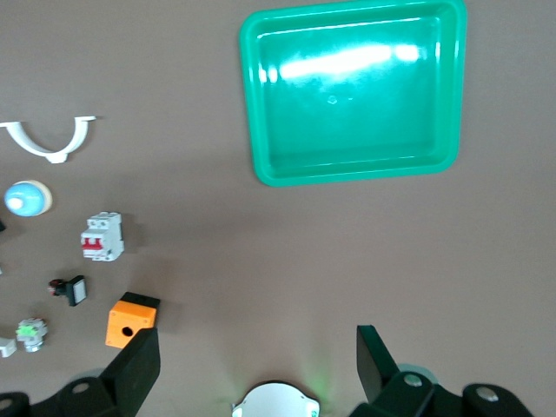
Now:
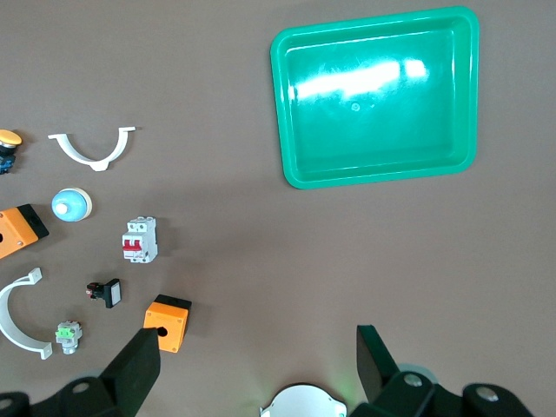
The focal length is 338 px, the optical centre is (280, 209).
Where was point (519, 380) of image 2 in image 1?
[492, 378]
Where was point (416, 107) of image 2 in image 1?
[397, 101]
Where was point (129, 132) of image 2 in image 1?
[88, 121]
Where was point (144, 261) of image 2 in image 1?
[107, 259]
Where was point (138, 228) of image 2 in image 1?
[99, 225]
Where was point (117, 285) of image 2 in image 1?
[82, 282]
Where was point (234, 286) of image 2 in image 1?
[205, 284]
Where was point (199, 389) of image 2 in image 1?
[170, 386]
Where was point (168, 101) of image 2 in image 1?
[130, 88]
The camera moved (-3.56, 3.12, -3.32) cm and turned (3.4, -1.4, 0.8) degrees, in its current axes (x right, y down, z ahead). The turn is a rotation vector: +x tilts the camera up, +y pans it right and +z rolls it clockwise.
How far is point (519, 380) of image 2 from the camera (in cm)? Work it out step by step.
In image 1: (492, 378)
Lens distortion: small
Without the rotation = (492, 378) rotated by (-3.4, 1.4, -0.8) degrees = (513, 404)
Parallax in y = 404 - 380 = 24 px
Pixels from centre = 404 - 209 = 195 px
Depth = (focal length * move down - pixels from centre * move ahead) / parallax = (338 * 3.12 - 195 * (-3.32)) / 24 = (1054.56 - (-647.4)) / 24 = 1701.96 / 24 = 70.9 cm
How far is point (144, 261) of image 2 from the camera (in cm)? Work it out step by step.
In image 1: (107, 259)
Lens distortion: small
Without the rotation = (107, 259) rotated by (-3.4, 1.4, -0.8) degrees = (116, 281)
Parallax in x = 116 - 144 = -28 px
Pixels from centre = 116 - 280 = -164 px
Depth = (focal length * move right - pixels from centre * move ahead) / parallax = (338 * (-3.56) - (-164) * (-3.32)) / (-28) = (-1203.28 - 544.48) / (-28) = -1747.76 / (-28) = 62.4 cm
